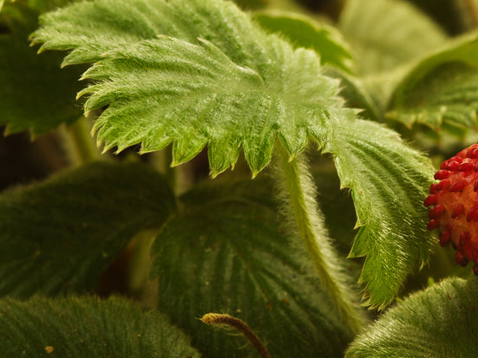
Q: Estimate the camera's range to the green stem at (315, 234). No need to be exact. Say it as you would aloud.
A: five inches
